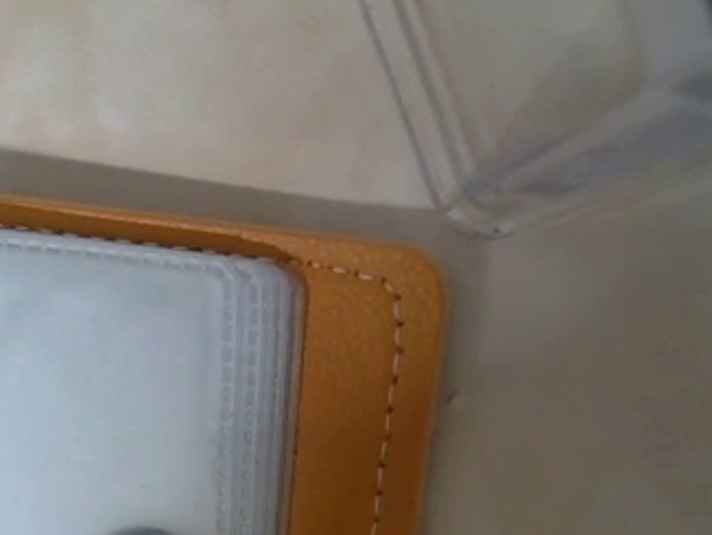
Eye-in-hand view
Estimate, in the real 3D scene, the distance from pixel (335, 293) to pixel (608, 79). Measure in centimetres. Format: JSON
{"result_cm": 3.0}
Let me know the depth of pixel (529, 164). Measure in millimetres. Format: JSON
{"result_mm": 82}
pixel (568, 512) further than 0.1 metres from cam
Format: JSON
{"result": false}
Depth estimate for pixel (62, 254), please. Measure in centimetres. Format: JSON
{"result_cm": 8.4}
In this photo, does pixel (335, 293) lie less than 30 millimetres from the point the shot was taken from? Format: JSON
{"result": false}
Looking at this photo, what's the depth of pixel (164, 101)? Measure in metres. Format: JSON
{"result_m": 0.091}
